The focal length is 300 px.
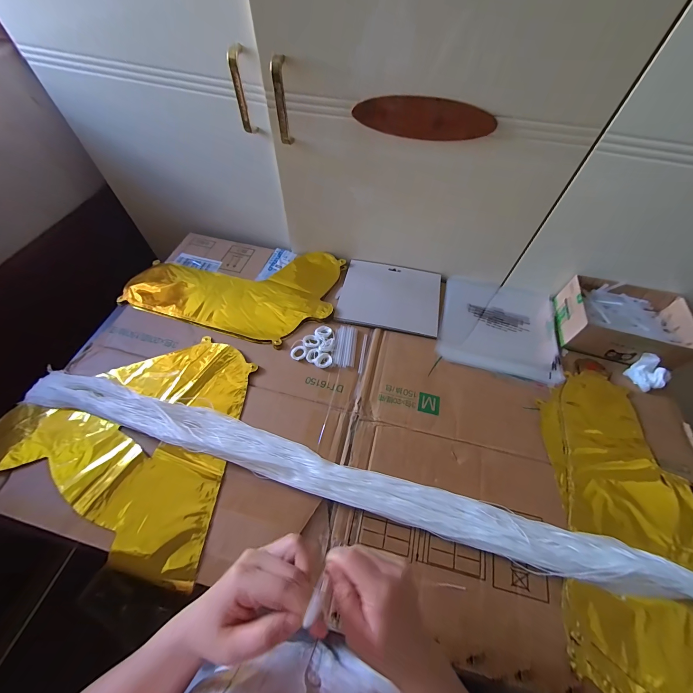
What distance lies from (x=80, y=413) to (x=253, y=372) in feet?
0.865

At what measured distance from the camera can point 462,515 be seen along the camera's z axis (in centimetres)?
38.8

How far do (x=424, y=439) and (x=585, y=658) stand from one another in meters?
0.285

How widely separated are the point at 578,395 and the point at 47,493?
0.808 meters

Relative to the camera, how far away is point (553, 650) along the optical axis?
340mm

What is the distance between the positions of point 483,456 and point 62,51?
3.705ft

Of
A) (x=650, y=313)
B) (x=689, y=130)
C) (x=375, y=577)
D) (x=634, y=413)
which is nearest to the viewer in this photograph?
(x=375, y=577)

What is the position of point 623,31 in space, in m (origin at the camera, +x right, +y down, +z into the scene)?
(0.615, -0.699, 0.662)

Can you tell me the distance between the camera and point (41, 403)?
0.463 metres

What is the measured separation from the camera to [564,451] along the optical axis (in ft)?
1.468

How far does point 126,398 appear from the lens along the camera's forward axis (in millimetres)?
445

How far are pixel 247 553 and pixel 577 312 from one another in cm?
60.6

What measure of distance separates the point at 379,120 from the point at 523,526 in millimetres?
585

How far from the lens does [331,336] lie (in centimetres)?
54.1

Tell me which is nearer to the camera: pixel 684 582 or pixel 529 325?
pixel 684 582

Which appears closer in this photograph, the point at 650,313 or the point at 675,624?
the point at 675,624

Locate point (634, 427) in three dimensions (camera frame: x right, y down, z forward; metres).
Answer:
(0.451, 0.128, 0.468)

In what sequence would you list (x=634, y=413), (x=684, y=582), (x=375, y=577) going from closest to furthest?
(x=375, y=577)
(x=684, y=582)
(x=634, y=413)

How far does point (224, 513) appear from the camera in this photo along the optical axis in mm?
395

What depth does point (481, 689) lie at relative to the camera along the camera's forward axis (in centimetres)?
60.6

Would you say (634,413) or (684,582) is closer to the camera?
(684,582)

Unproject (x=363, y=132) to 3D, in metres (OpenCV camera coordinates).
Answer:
(0.030, -0.377, 0.525)

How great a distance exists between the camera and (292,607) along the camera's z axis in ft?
0.724
